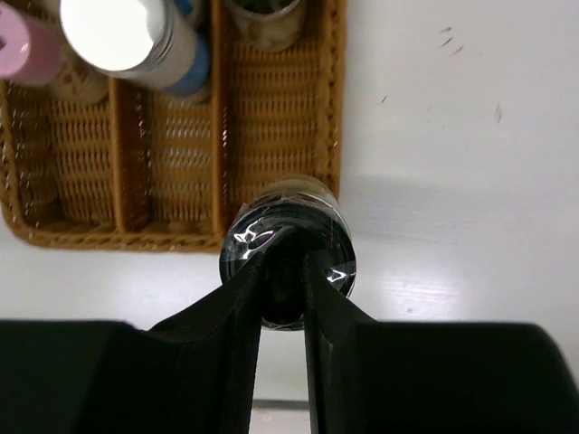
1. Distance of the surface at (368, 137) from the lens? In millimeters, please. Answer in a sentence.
That's 359 millimetres.
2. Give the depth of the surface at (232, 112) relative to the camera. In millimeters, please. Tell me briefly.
Somewhere near 344 millimetres.
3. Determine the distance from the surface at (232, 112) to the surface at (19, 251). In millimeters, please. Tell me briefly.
Roughly 273 millimetres.
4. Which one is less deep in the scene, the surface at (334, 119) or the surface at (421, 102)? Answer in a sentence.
I'd say the surface at (334, 119).
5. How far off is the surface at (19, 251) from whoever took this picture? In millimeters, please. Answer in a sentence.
Its depth is about 374 millimetres.
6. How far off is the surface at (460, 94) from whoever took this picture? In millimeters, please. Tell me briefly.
Estimated at 353 millimetres.
